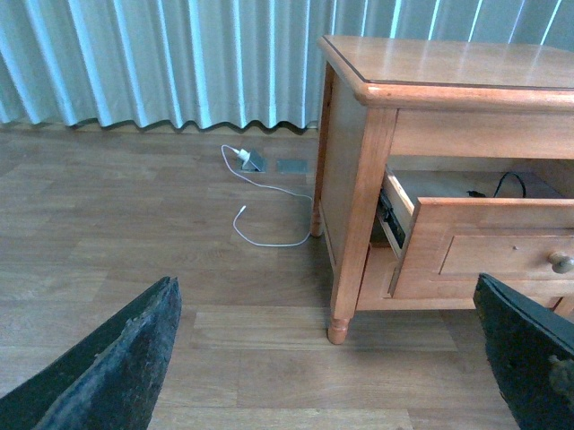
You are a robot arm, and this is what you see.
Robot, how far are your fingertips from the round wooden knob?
0.447 m
